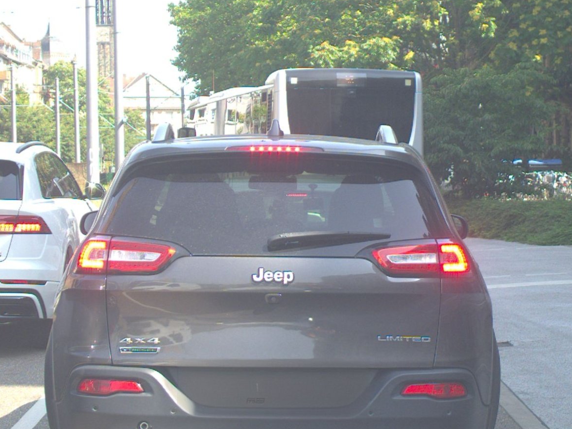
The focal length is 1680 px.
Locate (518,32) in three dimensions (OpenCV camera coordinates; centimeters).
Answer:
(1024, -798, 7389)

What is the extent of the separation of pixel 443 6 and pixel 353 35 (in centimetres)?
560

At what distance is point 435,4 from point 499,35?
315cm

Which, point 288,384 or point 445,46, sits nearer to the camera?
point 288,384

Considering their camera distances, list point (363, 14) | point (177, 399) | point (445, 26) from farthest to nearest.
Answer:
point (363, 14) > point (445, 26) > point (177, 399)

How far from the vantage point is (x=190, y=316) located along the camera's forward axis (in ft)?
20.4

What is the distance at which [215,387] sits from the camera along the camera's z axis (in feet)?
20.1

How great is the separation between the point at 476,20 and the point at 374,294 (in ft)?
202

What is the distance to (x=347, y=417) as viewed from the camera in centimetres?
622

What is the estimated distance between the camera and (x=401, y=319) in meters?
6.28

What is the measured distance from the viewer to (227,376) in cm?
624

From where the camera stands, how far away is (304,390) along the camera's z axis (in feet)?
20.8

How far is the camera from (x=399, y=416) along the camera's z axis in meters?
6.24

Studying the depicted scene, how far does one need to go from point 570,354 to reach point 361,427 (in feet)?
23.4

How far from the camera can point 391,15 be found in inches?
2542

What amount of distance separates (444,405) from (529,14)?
196 ft

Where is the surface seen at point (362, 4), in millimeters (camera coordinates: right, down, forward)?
(3159, -8646, 69483)

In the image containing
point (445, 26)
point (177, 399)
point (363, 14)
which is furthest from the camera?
point (363, 14)

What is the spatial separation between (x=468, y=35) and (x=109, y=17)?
29033 mm

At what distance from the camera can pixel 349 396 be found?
6.34m

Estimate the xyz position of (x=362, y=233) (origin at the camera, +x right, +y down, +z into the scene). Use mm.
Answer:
(285, 69, 6248)

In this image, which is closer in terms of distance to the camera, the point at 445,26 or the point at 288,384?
the point at 288,384
